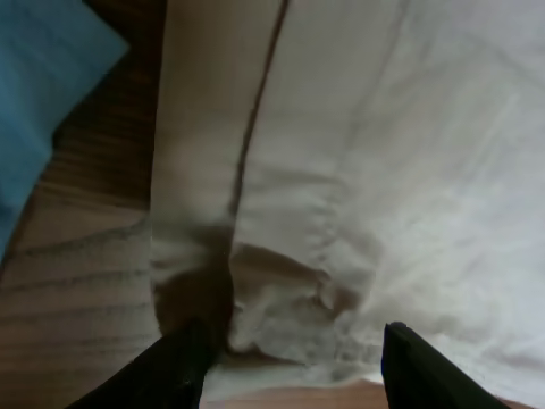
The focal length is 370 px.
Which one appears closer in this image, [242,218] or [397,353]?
[397,353]

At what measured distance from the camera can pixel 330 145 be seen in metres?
0.110

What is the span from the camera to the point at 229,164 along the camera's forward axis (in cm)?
10.8

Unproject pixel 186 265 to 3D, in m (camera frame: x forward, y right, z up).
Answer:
(0.118, -0.027, -0.019)

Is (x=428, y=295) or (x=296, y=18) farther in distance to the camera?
(x=428, y=295)

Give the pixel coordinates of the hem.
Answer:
(275,306)

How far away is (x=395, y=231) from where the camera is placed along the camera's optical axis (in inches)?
4.91

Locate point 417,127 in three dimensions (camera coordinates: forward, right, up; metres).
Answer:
(0.110, 0.045, 0.024)

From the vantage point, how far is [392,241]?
12.6 cm

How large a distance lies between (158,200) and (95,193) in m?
0.016

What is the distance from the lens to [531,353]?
156 millimetres

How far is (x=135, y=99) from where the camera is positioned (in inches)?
3.62

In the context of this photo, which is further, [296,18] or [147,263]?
[147,263]

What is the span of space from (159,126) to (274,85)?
3.2 cm

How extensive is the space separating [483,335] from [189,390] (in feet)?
0.420

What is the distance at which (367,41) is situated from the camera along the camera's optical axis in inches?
3.78

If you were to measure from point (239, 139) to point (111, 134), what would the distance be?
0.032 m

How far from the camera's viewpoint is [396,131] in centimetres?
11.0
